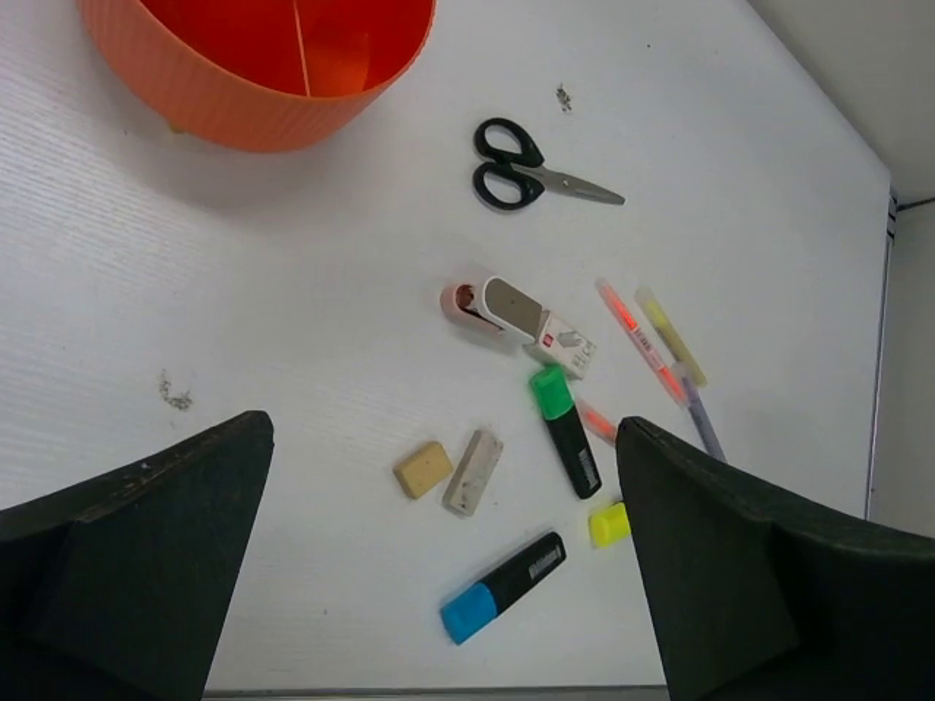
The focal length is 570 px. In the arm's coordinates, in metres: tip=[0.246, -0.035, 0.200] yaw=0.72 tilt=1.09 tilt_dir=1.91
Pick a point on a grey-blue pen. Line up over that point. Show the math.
Grey-blue pen: pixel (696, 409)
Spot straight below the gripper: (244, 412)
Offset right in the image ≈ 0.398 m
Offset up in the image ≈ 0.003 m
Image right, in the arm's axes = (cos(yaw), sin(yaw)) = (cos(0.72), sin(0.72)) = (0.752, 0.659)
Image up, in the arm's axes = (-sin(yaw), cos(yaw)) = (-0.659, 0.752)
Move = offset right × image right + offset up × image up = 0.398 × (0.752, 0.659) + 0.003 × (-0.659, 0.752) = (0.297, 0.265) m
Goal = tip + move = (0.246, -0.035) + (0.297, 0.265) = (0.543, 0.230) m
Distance to move = √(0.297² + 0.265²) = 0.398 m
Lined up to begin with (within 0.02 m)? 0.398 ≥ 0.02, so no
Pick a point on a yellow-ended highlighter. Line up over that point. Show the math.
Yellow-ended highlighter: pixel (647, 300)
Spot straight below the gripper: (244, 412)
Offset right in the image ≈ 0.328 m
Offset up in the image ≈ 0.097 m
Image right, in the arm's axes = (cos(yaw), sin(yaw)) = (cos(0.72), sin(0.72)) = (0.752, 0.659)
Image up, in the arm's axes = (-sin(yaw), cos(yaw)) = (-0.659, 0.752)
Move = offset right × image right + offset up × image up = 0.328 × (0.752, 0.659) + 0.097 × (-0.659, 0.752) = (0.183, 0.289) m
Goal = tip + move = (0.246, -0.035) + (0.183, 0.289) = (0.429, 0.254) m
Distance to move = √(0.183² + 0.289²) = 0.342 m
Lined up to begin with (within 0.02 m)? 0.342 ≥ 0.02, so no
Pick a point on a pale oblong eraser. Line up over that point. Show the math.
Pale oblong eraser: pixel (478, 460)
Spot straight below the gripper: (244, 412)
Offset right in the image ≈ 0.147 m
Offset up in the image ≈ -0.031 m
Image right, in the arm's axes = (cos(yaw), sin(yaw)) = (cos(0.72), sin(0.72)) = (0.752, 0.659)
Image up, in the arm's axes = (-sin(yaw), cos(yaw)) = (-0.659, 0.752)
Move = offset right × image right + offset up × image up = 0.147 × (0.752, 0.659) + (-0.031) × (-0.659, 0.752) = (0.131, 0.074) m
Goal = tip + move = (0.246, -0.035) + (0.131, 0.074) = (0.377, 0.039) m
Distance to move = √(0.131² + 0.074²) = 0.150 m
Lined up to begin with (within 0.02 m)? 0.150 ≥ 0.02, so no
